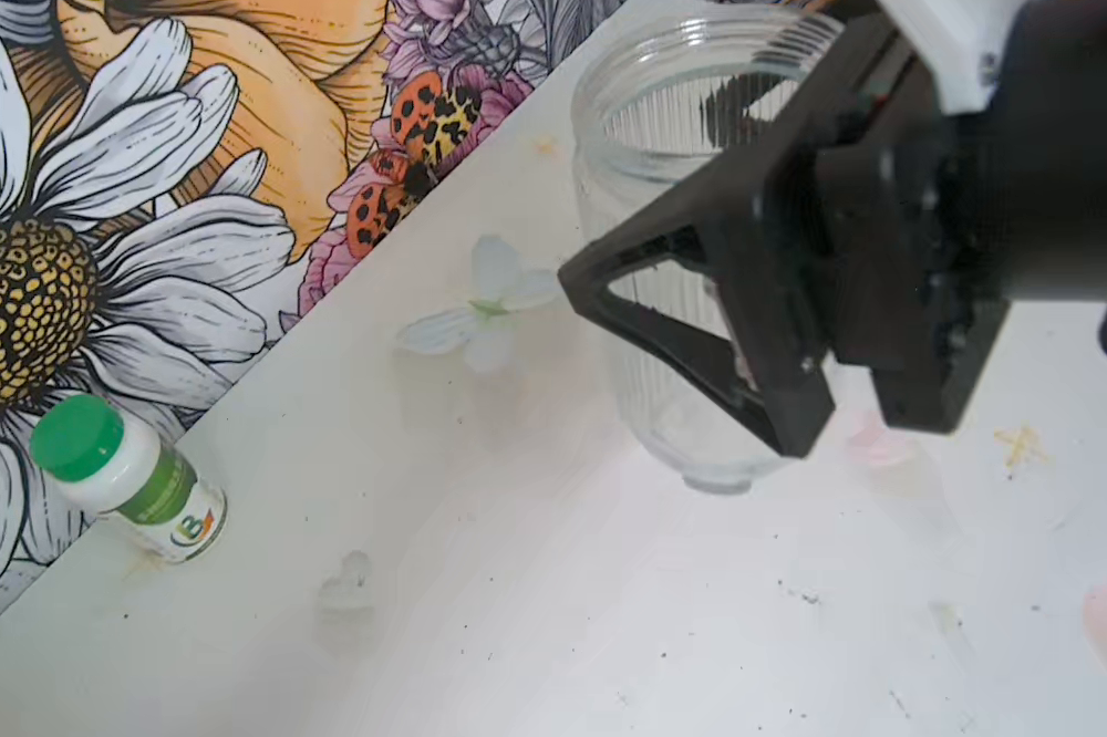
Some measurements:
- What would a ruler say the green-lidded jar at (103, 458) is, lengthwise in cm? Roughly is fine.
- around 11 cm
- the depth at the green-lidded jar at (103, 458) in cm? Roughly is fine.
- Close to 37 cm.
